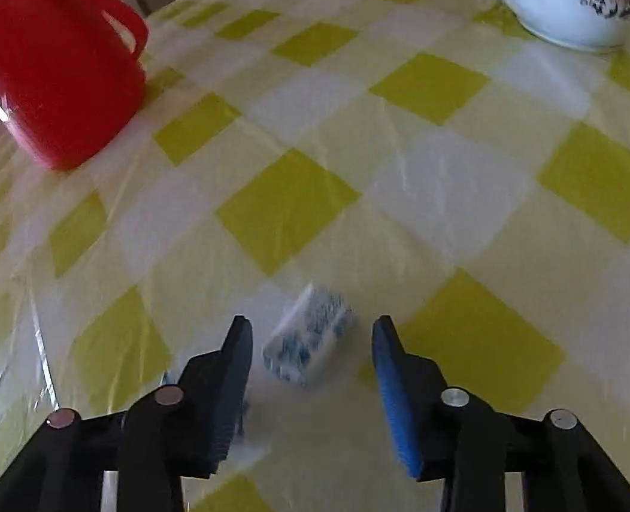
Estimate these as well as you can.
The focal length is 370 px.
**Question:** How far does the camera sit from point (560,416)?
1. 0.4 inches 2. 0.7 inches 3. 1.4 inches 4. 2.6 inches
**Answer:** 4.

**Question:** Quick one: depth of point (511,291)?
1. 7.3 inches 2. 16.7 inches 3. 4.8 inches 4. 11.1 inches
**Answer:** 3.

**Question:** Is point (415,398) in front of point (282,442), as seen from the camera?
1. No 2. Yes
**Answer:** 2.

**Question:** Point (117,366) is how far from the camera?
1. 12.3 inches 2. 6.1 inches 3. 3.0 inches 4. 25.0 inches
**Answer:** 2.

